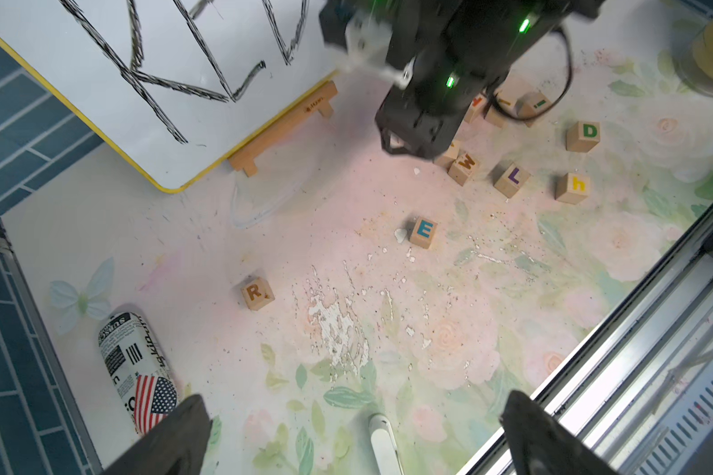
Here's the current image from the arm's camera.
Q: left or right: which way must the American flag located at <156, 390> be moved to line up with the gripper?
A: right
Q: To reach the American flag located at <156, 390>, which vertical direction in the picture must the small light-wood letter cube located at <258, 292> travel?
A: down
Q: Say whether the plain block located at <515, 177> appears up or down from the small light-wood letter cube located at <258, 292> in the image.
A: up
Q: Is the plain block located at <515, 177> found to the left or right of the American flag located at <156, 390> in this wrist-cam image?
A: right
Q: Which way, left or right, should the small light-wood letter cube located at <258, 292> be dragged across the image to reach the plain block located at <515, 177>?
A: right
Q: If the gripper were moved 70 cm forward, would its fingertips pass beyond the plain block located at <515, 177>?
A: yes
